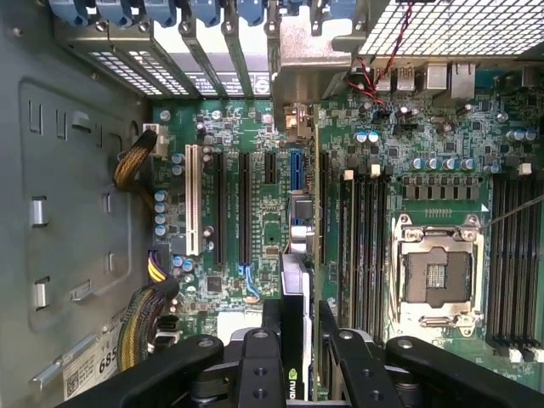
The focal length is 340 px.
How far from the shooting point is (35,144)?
15.0 centimetres

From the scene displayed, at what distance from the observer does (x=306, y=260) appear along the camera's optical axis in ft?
0.538

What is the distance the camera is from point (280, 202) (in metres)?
0.270

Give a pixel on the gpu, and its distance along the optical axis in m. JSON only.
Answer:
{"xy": [295, 285], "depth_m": 0.144}

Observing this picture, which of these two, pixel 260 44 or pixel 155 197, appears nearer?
pixel 260 44

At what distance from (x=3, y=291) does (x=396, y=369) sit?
0.496 ft

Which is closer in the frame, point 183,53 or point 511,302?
point 183,53

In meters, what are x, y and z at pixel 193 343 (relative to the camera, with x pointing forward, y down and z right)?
(0.106, 0.043, -0.025)

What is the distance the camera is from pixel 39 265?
0.154m

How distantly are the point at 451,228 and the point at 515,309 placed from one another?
88mm

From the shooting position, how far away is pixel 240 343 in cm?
11.6

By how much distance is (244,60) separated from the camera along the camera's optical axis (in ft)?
0.622

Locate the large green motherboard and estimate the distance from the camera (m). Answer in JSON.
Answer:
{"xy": [424, 169], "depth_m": 0.267}

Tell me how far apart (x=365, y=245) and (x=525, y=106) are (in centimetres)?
16.9

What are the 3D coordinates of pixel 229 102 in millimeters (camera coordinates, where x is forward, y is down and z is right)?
(265, -83, -34)

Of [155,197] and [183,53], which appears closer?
[183,53]

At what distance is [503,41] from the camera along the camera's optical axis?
20.3 cm

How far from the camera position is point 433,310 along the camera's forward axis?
10.74 inches

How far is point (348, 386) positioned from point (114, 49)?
0.180m
